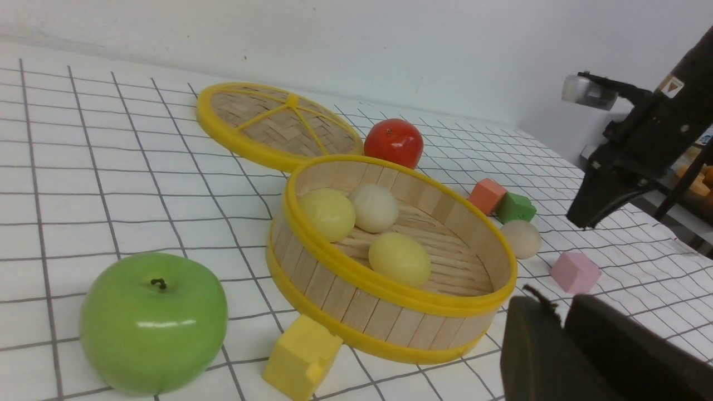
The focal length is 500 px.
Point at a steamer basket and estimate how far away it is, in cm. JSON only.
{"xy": [412, 324], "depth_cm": 36.9}
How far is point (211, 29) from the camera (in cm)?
69.4
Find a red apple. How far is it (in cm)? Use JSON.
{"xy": [394, 141], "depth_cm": 63.0}
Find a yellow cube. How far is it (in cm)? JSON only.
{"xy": [305, 350], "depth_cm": 32.0}
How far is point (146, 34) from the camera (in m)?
0.658
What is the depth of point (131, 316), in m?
0.260
